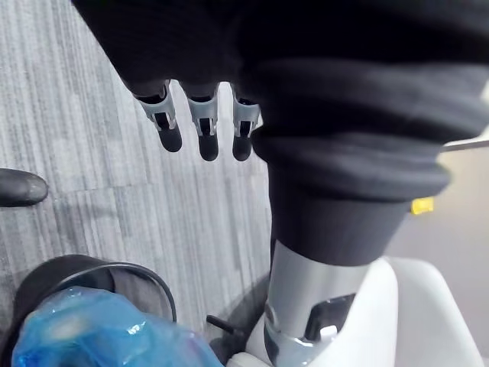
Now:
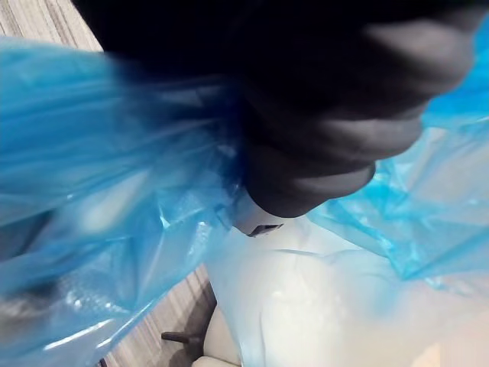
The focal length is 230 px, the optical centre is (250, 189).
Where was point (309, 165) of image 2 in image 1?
moved
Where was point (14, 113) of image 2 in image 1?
out of view
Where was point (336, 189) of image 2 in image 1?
moved
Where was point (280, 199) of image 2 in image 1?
moved
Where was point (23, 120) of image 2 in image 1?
out of view
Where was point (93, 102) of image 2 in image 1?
out of view
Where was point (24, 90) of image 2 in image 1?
out of view
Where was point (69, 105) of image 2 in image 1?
out of view
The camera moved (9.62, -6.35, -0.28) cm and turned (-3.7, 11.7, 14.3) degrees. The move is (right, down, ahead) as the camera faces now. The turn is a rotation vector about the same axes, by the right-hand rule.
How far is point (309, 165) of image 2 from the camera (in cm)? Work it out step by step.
Same point in image 1: it moved, so can't triangulate
Estimated depth ≈ 7.8 cm
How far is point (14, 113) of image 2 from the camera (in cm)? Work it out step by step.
Same point in image 1: out of view, so can't triangulate
Estimated depth ≈ 8.2 cm
